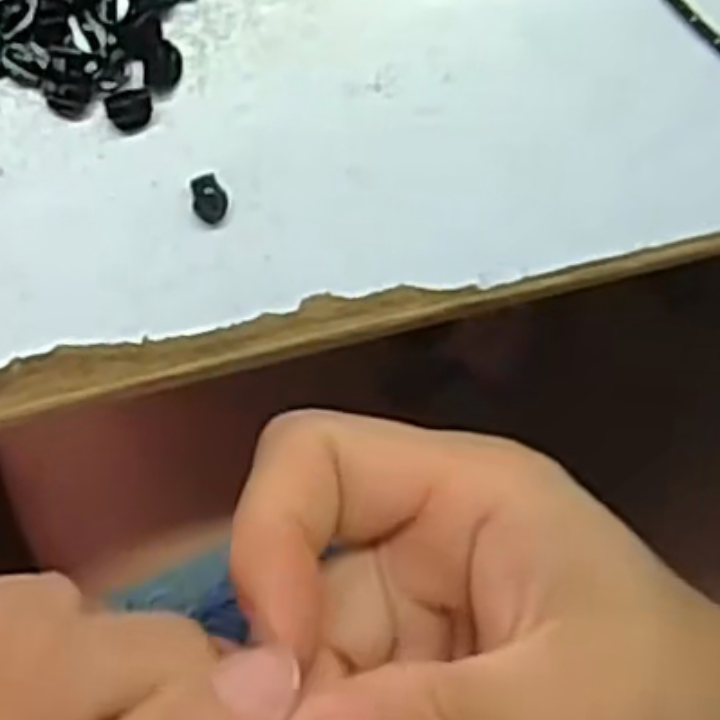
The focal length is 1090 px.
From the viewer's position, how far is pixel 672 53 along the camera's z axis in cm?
24.6

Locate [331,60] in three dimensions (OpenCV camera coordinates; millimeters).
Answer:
(-7, -64, 237)

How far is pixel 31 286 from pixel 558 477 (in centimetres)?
11.6

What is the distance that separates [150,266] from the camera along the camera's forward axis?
0.231 metres

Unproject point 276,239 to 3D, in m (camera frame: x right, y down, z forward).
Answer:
(-0.018, -0.026, 0.234)

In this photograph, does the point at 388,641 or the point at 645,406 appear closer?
the point at 388,641

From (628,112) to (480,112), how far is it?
0.105 feet

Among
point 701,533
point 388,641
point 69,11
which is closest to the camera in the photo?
point 388,641

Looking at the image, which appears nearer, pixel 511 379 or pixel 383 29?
pixel 383 29

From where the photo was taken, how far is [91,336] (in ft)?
0.747

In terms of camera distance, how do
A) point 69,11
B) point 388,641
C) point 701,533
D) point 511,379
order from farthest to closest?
point 701,533 > point 511,379 > point 69,11 > point 388,641

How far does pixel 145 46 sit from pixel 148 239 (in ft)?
0.130

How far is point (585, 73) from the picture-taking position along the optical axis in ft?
0.804

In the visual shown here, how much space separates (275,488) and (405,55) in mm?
110

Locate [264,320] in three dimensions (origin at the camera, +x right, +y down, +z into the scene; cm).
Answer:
(-2.1, -0.8, 23.4)

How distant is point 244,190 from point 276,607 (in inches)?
3.97

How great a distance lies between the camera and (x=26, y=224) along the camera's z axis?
0.743ft

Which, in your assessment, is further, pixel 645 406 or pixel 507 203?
pixel 645 406

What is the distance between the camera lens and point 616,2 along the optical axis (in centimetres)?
24.6

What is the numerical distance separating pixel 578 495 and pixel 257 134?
0.103 metres

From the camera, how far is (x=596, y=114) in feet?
0.804

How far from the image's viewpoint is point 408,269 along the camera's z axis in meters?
0.239

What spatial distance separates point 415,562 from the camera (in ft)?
0.612
